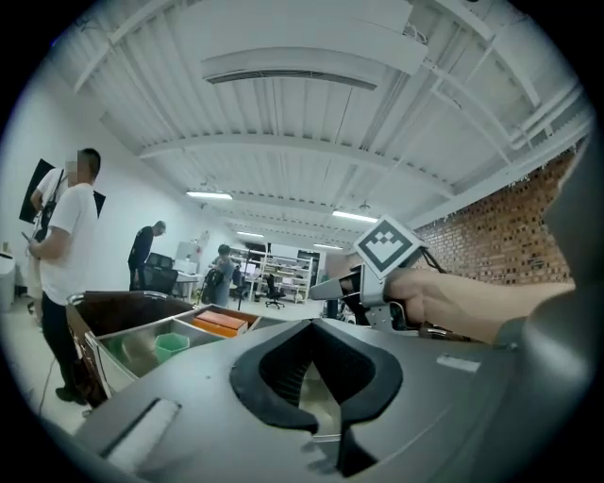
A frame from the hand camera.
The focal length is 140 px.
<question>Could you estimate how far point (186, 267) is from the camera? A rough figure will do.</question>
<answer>approx. 2.7 meters</answer>
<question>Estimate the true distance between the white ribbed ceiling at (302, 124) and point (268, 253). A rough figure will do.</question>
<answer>approx. 3.7 meters</answer>
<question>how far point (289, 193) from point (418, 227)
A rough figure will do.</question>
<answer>approx. 2.8 meters</answer>
